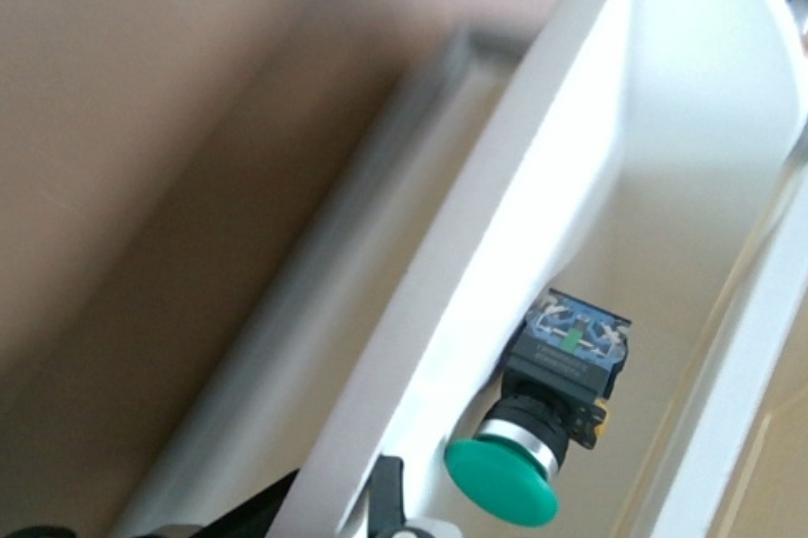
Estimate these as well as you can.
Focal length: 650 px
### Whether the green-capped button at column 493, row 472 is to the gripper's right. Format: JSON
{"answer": true}

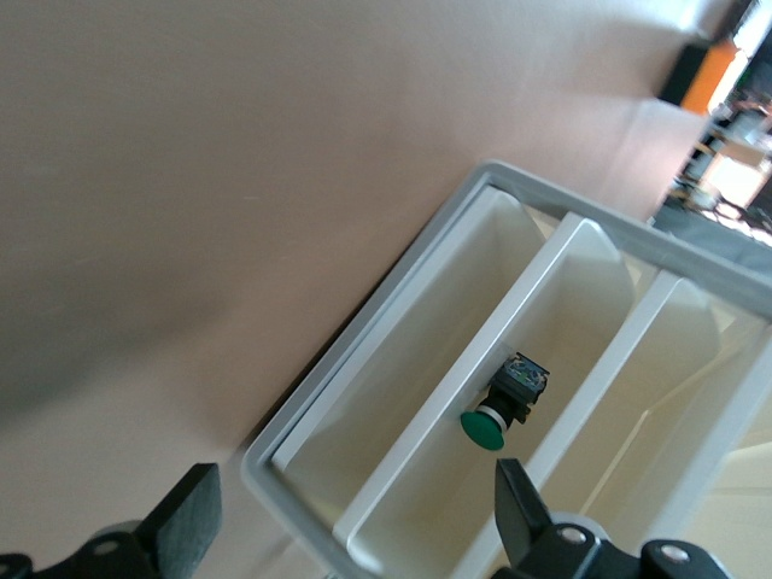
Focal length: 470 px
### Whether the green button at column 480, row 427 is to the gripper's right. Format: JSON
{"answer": true}

